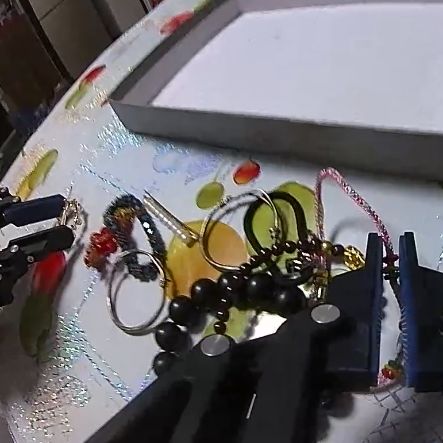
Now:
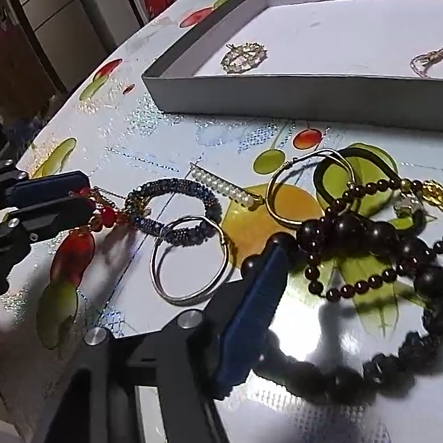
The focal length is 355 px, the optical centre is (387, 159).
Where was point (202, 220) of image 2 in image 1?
[148, 252]
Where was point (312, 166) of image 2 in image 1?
[245, 206]
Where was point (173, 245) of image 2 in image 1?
[129, 273]
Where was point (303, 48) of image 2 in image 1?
[261, 66]
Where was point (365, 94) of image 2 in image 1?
[293, 134]
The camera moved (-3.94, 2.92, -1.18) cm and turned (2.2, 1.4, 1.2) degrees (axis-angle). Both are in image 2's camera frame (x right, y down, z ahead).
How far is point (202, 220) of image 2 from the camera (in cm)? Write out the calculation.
Match in image 1: (148, 252)
Lens distortion: too large to triangulate
Depth by eye ≈ 16.9 cm
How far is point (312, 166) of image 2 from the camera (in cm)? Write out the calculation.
Match in image 1: (245, 206)
Lens distortion: too large to triangulate
Depth by eye ≈ 18.8 cm
